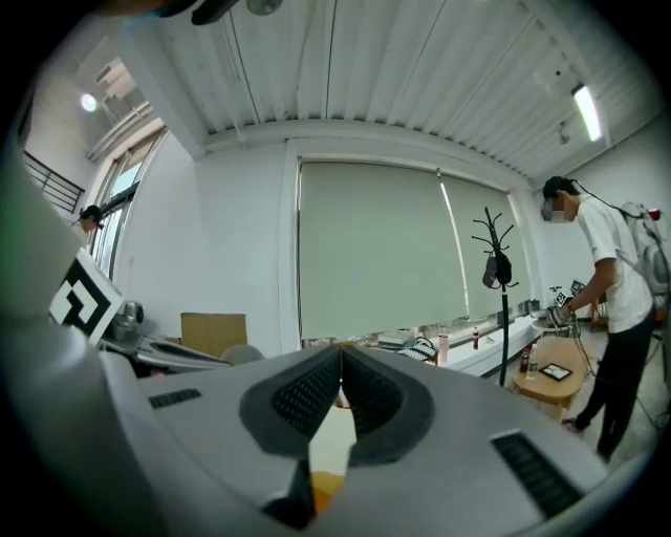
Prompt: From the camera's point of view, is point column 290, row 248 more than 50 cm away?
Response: Yes

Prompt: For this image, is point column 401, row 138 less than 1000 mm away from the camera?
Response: No

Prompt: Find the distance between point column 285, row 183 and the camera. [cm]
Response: 125.2

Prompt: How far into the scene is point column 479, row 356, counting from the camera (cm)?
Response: 117.3

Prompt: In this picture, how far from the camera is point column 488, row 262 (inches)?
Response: 43.4

